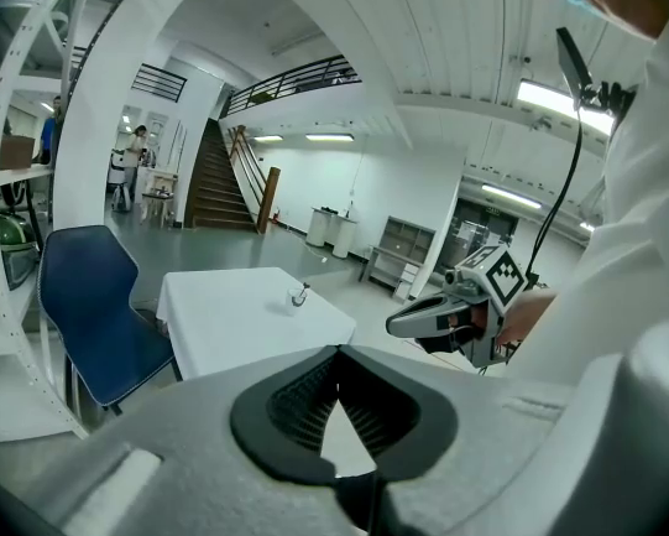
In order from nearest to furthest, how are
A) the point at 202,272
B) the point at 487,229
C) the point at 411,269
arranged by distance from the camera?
the point at 202,272
the point at 411,269
the point at 487,229

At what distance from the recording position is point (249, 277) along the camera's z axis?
2.991ft

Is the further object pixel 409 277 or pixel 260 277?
pixel 409 277

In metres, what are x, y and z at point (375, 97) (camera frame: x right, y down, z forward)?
(0.531, -2.275, 1.892)

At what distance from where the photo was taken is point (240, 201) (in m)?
3.622

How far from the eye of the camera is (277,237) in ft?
11.898

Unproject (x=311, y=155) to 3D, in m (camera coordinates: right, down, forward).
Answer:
(-0.618, -2.856, 4.257)

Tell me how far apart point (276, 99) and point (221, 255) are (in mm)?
3664

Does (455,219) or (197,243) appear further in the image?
(455,219)

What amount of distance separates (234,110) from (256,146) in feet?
4.657

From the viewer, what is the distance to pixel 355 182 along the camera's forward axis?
368.8 centimetres

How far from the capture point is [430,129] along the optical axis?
7.870 ft

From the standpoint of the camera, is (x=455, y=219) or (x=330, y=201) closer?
(x=330, y=201)

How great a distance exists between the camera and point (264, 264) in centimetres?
216.8

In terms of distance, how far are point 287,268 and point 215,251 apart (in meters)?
0.898

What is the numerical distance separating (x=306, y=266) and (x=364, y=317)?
3.322ft

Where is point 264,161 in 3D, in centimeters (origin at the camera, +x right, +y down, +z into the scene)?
(-227.6, -336.0, 523.0)

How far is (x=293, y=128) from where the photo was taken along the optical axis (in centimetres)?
401.3

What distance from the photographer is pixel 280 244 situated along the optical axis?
316.6cm

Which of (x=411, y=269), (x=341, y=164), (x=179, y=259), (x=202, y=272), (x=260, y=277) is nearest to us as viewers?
(x=202, y=272)

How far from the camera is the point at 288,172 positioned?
4678 mm

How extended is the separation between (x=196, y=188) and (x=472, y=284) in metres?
3.196

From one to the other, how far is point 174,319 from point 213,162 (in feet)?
15.353
